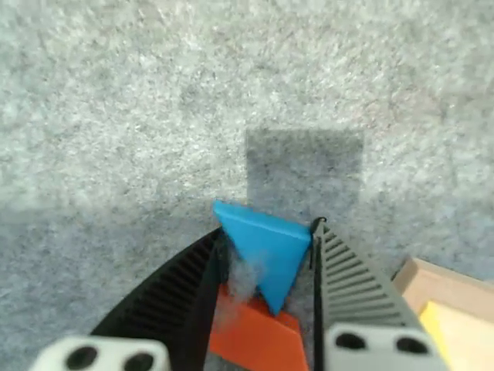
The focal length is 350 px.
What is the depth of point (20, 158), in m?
0.110
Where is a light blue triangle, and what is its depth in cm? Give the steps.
Location: (275, 243)
Edge pixels: (243, 259), (301, 225)
Size in the image = sqrt((301 - 243)^2 + (259 - 225)^2) = 67 px
True size: about 2.2 cm
Depth = focal length * true size / size in the image = 350 * 2.2 / 67 = 11.5 cm
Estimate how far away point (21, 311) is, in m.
0.132
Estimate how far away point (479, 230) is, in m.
0.117
